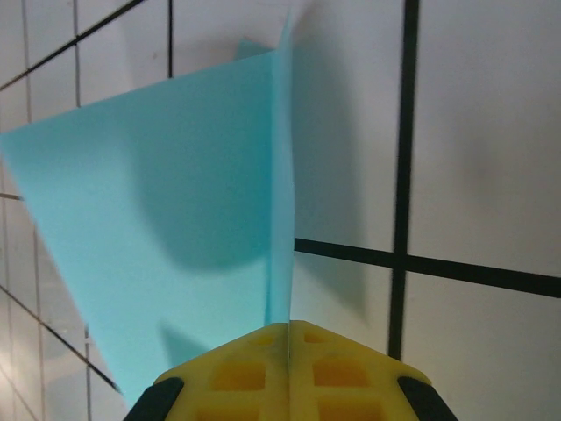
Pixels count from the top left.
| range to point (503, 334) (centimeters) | 7.1 |
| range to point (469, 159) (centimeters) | 7.4 |
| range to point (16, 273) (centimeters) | 32.4 |
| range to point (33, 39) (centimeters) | 25.1 |
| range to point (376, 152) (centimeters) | 8.7 |
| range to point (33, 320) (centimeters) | 29.7 |
